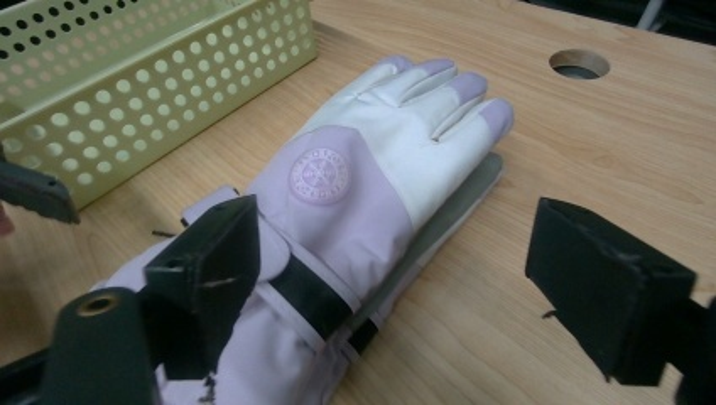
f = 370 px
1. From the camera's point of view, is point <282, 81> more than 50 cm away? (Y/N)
N
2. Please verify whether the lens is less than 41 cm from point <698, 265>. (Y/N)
Y
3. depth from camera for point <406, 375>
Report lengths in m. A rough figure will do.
0.19 m
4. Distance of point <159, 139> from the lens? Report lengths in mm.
297 mm
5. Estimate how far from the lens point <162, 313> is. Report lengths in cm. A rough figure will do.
7 cm
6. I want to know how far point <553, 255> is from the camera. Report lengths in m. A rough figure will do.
0.09 m
